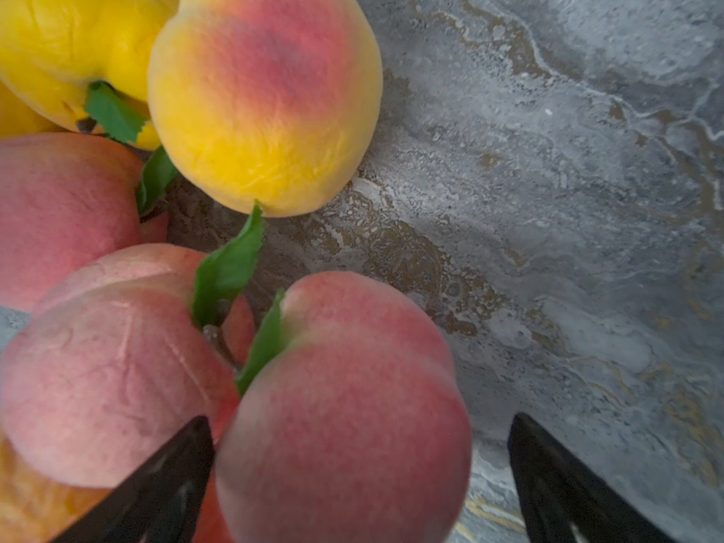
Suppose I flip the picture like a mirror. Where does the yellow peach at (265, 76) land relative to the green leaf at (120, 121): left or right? Left.
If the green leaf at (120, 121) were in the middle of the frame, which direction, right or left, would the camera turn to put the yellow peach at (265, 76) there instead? Right.
